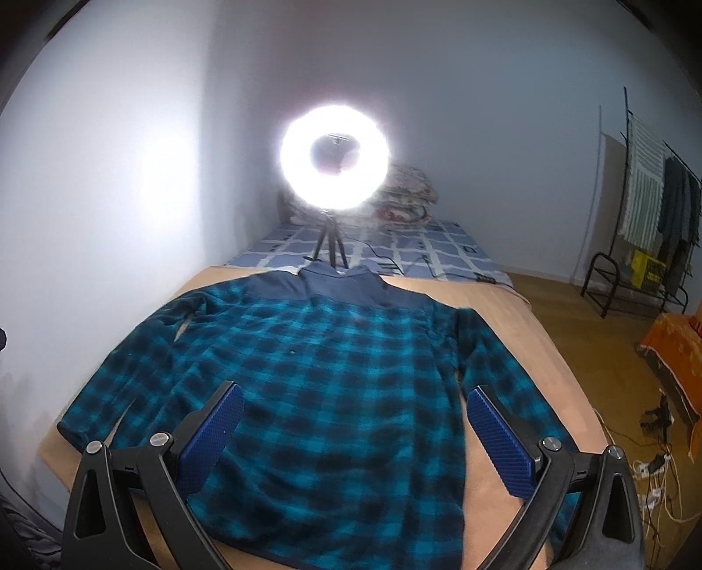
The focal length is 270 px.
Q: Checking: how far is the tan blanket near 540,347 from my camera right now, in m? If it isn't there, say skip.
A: about 0.528 meters
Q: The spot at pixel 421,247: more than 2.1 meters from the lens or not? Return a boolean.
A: false
